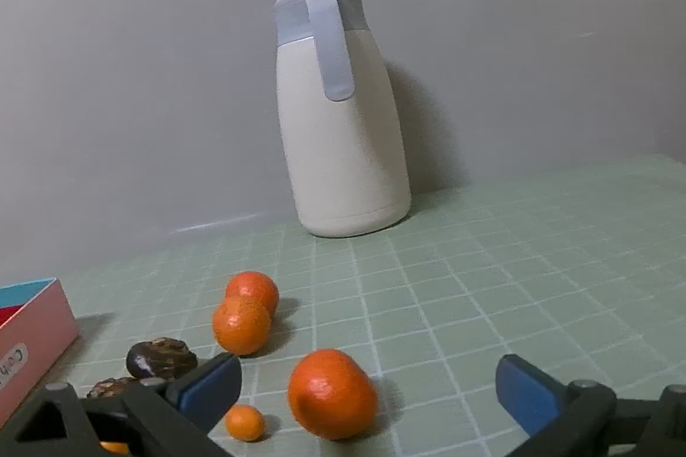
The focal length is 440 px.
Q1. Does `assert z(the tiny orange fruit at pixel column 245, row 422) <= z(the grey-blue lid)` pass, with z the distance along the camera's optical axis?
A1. Yes

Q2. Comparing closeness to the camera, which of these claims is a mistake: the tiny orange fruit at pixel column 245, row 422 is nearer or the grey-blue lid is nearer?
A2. The grey-blue lid is nearer

